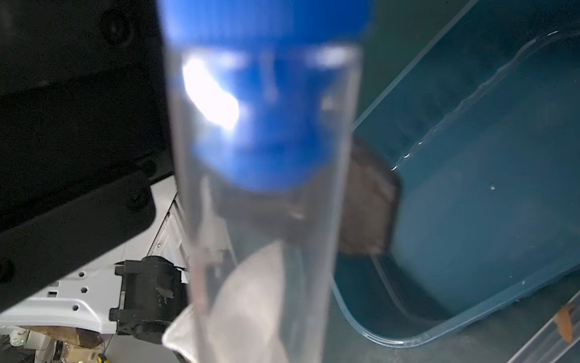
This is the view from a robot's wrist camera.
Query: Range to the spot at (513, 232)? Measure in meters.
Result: About 0.253 meters.
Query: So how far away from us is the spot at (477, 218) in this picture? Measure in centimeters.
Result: About 27.2 centimeters.
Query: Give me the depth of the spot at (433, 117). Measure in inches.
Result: About 12.2 inches.
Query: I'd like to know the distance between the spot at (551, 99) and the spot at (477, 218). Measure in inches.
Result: About 3.5 inches.
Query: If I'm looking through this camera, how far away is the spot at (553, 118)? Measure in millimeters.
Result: About 261 millimeters.
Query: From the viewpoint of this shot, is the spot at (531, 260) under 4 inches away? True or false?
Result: False.
